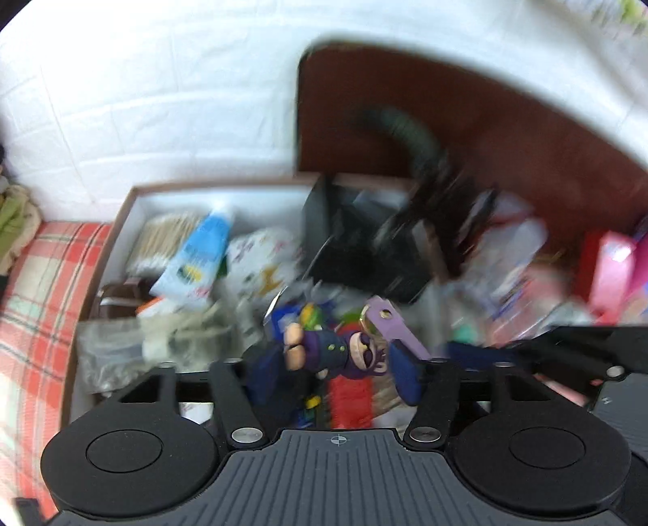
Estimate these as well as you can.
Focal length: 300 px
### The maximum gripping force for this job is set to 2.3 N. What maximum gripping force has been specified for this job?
2.3 N

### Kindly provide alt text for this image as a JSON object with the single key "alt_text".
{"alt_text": "A black gripper with a small purple figure between its fingers, in front of a box filled with assorted small items."}

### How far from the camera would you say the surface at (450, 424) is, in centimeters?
6.3 cm

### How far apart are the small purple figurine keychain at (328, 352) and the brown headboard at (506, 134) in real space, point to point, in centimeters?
26.6 cm

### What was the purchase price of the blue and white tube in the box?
The photo cannot show that.

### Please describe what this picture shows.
A black robotic gripper is positioned with a small purple figure keychain between its fingers, in front of an open box of assorted small items set against a white brick-patterned wall.

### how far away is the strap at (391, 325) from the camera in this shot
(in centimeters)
16.3 cm

